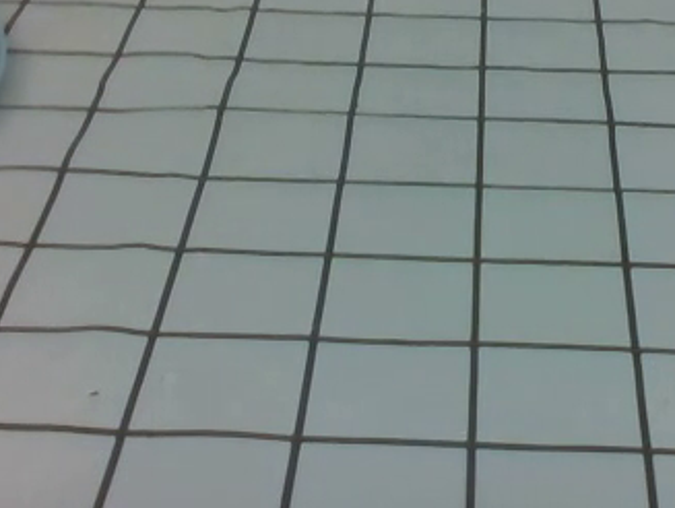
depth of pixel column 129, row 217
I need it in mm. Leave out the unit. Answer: 408
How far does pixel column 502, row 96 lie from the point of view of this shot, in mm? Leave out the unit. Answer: 459
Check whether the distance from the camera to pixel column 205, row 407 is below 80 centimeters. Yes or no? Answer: yes
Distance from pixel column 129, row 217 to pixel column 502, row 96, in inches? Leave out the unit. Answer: 5.7
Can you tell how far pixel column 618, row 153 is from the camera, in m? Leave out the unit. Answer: 0.431
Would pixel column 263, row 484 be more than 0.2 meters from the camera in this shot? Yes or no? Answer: yes
